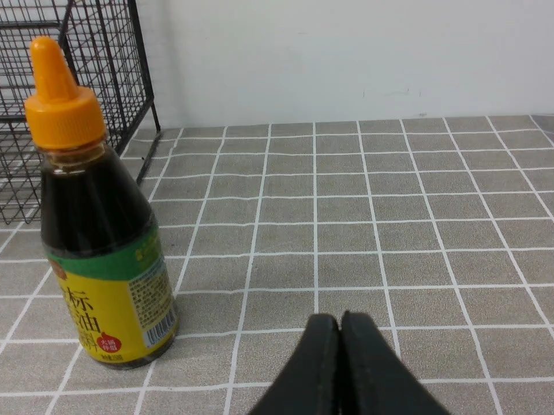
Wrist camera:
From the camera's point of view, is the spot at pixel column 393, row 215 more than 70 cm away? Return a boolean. false
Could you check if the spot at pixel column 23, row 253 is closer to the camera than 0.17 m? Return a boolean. false
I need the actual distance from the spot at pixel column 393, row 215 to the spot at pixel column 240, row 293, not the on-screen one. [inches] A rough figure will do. about 6 in
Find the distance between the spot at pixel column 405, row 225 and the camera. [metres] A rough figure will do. about 0.42 m
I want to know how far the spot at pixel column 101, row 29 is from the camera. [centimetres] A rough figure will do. about 47 cm
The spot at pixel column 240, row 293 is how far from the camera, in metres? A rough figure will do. about 0.36 m
